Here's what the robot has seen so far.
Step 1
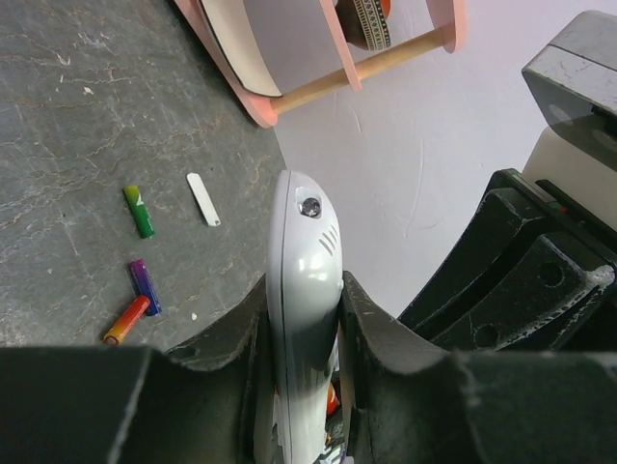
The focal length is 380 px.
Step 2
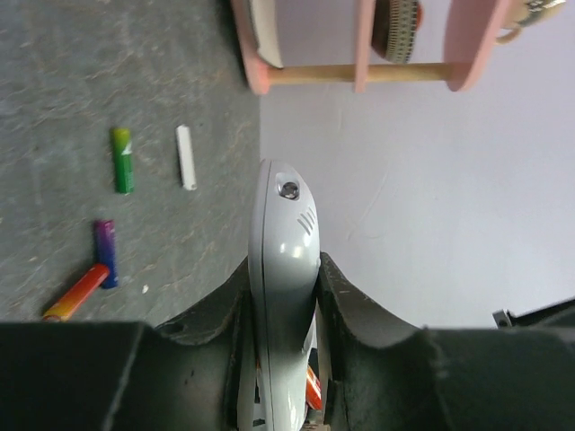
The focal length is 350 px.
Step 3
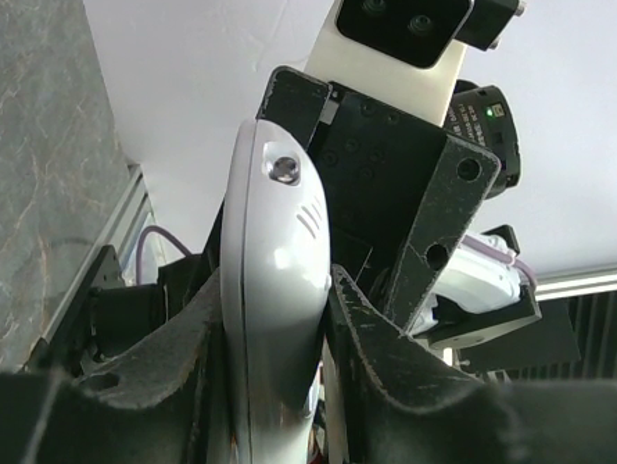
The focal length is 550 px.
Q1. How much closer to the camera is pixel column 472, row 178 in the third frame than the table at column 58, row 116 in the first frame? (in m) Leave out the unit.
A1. 0.067

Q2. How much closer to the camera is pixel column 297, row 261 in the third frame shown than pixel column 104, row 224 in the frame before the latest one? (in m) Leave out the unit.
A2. 0.116

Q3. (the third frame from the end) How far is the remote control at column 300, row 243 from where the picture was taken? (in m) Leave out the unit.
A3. 0.099

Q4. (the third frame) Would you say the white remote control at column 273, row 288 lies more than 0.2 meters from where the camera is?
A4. no

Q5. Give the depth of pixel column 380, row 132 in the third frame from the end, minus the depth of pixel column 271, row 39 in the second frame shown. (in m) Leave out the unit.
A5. 0.212

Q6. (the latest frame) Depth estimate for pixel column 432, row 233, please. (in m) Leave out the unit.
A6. 0.191

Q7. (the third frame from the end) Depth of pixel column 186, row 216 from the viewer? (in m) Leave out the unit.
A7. 0.373

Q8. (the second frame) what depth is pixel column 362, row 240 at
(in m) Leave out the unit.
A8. 0.764

